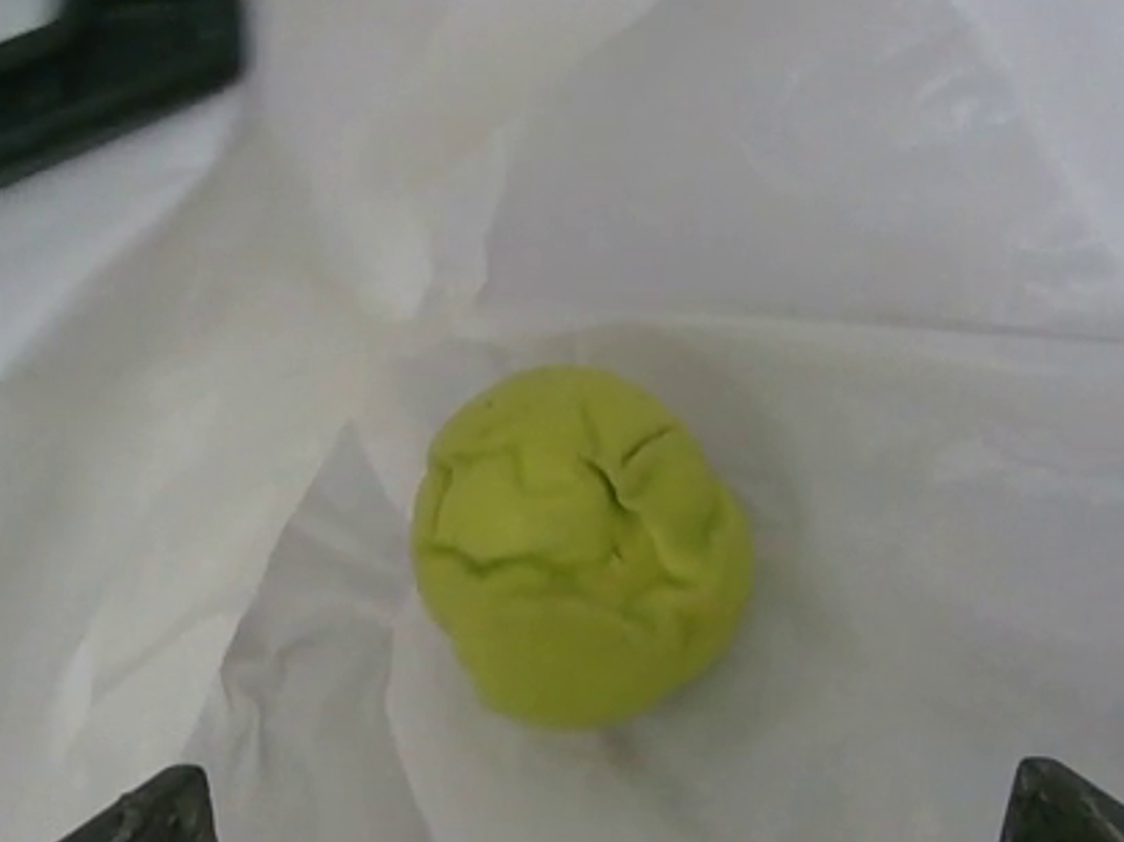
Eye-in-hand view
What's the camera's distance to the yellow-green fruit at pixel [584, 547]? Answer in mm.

201 mm.

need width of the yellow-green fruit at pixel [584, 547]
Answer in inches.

2.4 in.

